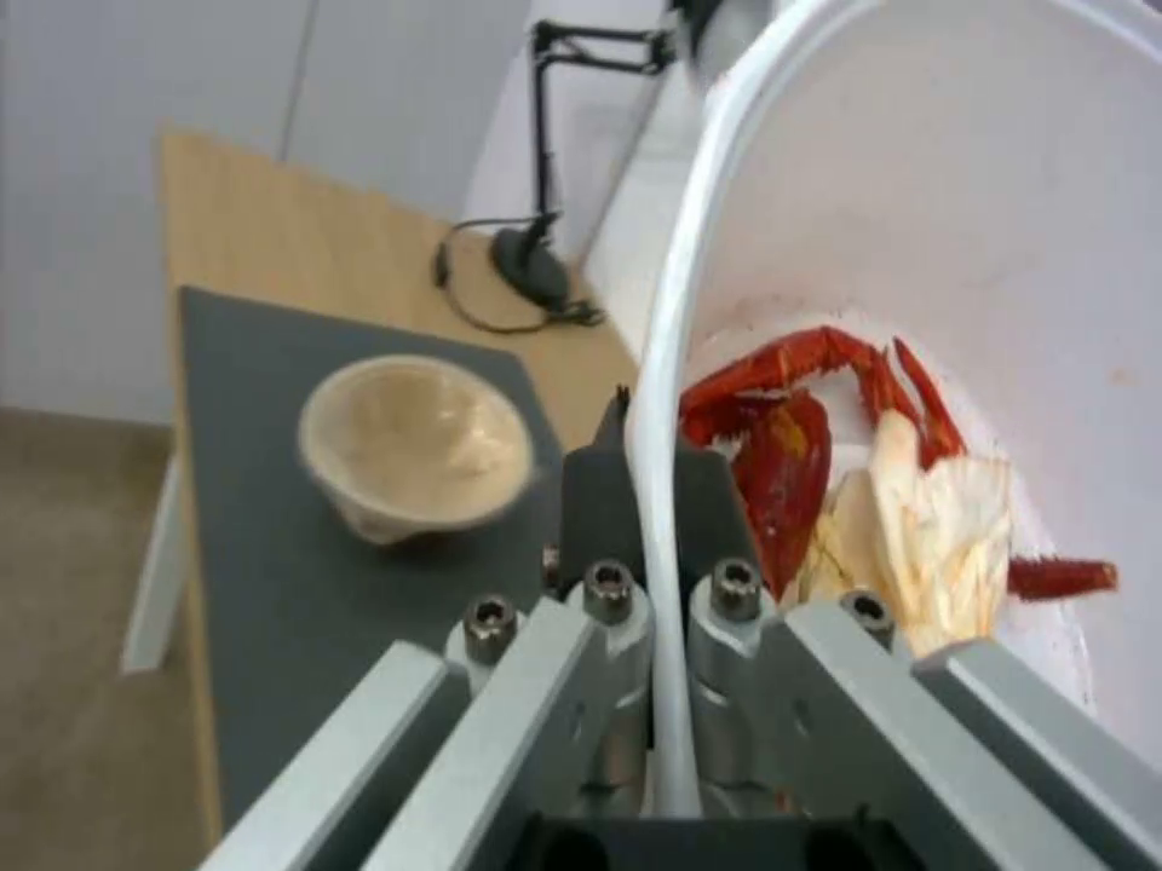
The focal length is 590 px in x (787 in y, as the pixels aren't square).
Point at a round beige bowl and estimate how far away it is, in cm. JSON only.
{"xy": [413, 443], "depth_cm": 56.7}
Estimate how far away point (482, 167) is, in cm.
134.1
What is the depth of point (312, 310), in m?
0.649
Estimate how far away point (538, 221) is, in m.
0.951
